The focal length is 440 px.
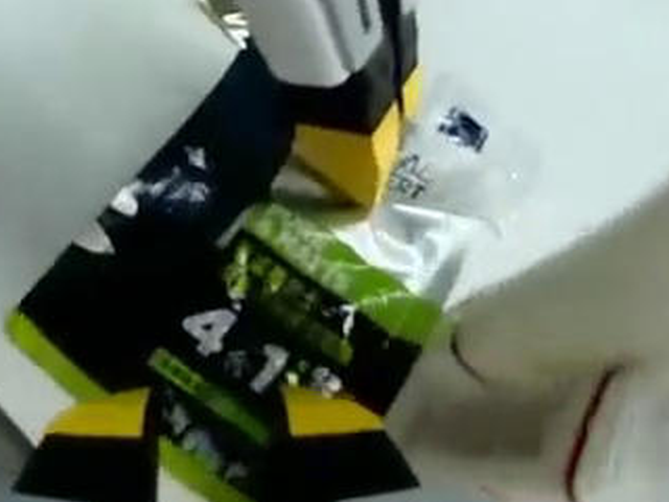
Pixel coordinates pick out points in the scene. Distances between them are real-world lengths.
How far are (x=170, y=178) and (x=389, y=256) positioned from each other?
3.27 inches

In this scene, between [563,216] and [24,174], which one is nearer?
[24,174]

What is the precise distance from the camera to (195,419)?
12.2 centimetres

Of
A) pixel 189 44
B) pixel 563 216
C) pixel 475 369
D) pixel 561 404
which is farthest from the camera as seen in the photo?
pixel 563 216

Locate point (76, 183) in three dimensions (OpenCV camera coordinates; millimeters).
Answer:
(-90, -23, 134)

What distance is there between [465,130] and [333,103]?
4.21 inches

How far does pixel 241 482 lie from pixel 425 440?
2.24 inches

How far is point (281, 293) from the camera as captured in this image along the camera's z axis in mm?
142

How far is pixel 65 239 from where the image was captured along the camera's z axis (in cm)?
12.7

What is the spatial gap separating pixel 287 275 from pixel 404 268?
0.044 m

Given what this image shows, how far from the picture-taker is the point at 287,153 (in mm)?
159

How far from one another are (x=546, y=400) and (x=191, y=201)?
0.123m

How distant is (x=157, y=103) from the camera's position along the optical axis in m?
0.154

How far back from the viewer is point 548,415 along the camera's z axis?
0.279 feet

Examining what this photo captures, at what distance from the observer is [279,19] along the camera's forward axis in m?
0.083

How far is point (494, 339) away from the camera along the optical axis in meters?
0.106

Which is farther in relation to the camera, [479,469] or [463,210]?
[463,210]

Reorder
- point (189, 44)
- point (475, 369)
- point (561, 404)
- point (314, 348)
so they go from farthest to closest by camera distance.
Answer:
1. point (189, 44)
2. point (314, 348)
3. point (475, 369)
4. point (561, 404)

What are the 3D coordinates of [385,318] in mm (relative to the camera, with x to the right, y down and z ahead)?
(18, 23, 150)

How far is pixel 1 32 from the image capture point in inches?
5.55

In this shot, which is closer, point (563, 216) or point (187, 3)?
point (187, 3)

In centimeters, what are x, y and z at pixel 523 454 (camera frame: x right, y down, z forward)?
(4.6, 4.7, 8.7)
